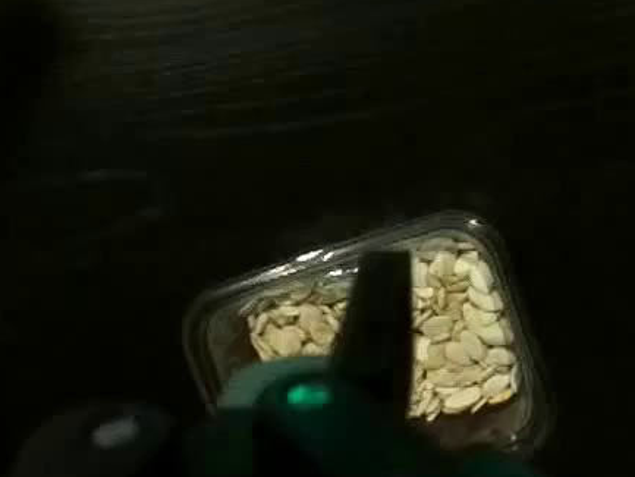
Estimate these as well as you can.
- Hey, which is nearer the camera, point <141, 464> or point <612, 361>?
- Point <141, 464>
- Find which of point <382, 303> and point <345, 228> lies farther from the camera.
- Point <345, 228>
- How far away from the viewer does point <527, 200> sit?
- 24 in
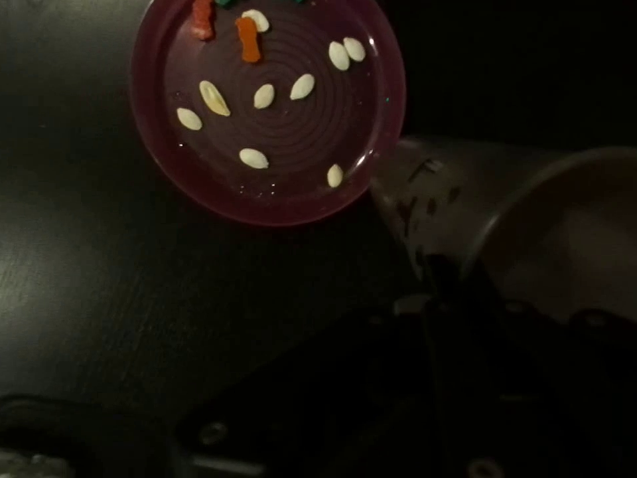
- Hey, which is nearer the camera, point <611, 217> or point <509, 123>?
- Point <611, 217>
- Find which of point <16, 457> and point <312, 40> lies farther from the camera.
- Point <16, 457>
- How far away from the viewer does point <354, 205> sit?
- 15 in
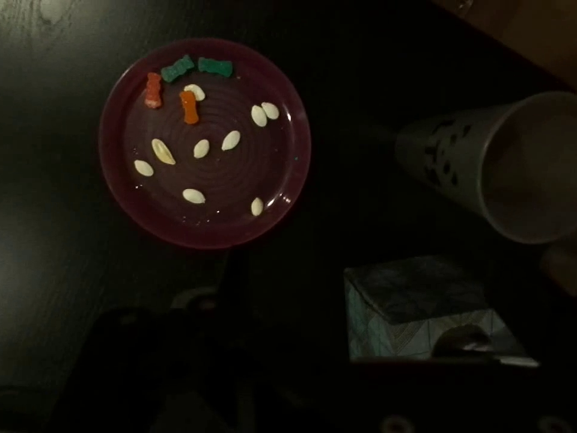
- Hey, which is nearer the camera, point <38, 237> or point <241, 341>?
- Point <241, 341>
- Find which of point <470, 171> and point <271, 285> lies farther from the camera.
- Point <271, 285>
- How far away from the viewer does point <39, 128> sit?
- 16 in
